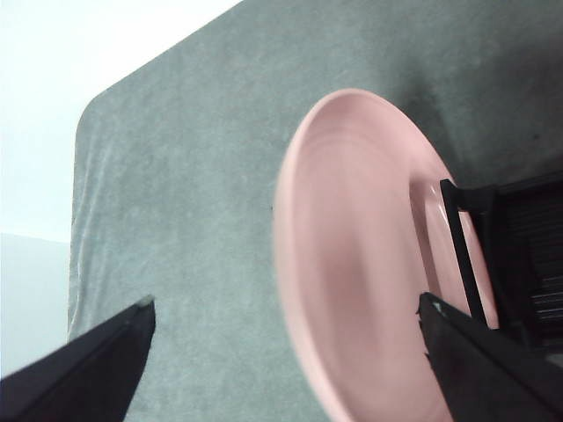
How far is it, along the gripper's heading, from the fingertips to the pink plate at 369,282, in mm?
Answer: About 90 millimeters.
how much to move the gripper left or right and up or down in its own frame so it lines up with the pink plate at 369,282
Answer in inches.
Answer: Right by 1.7 inches, down by 1.8 inches.
